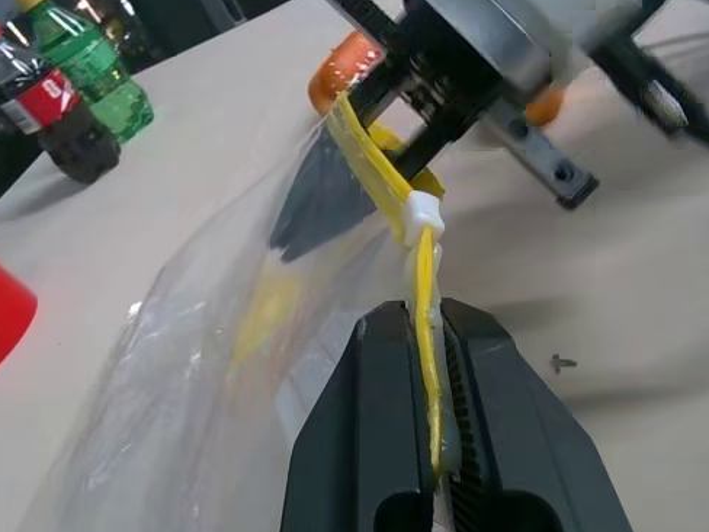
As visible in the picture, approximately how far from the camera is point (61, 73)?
1.699ft

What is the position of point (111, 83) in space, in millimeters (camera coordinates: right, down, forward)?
(-230, -172, 544)

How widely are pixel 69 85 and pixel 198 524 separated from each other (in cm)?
44.0

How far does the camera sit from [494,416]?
0.220 feet

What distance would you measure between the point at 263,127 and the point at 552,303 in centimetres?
29.3

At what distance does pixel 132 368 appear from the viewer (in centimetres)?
28.3

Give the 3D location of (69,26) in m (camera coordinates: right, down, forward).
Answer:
(-0.252, -0.211, 0.507)

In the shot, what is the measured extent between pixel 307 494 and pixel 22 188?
69.4cm

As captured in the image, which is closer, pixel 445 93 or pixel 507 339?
pixel 507 339

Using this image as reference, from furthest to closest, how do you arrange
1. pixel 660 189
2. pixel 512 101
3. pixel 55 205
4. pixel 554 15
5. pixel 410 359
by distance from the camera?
pixel 55 205 > pixel 660 189 > pixel 512 101 > pixel 554 15 > pixel 410 359

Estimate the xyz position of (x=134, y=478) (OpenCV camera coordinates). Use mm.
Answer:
(-88, 85, 227)

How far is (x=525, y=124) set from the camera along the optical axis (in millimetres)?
163

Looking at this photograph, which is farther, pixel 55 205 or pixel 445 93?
pixel 55 205

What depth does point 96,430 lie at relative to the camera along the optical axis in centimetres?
26.3

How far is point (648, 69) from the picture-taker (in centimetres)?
14.1

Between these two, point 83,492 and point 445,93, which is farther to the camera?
point 83,492

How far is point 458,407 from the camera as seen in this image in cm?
7.2

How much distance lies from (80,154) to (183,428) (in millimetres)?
379

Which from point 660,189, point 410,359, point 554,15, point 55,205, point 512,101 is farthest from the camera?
point 55,205

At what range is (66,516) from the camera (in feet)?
0.756

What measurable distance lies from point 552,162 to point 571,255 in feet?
0.156

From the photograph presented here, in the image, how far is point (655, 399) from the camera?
153 mm

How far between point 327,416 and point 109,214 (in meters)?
0.429
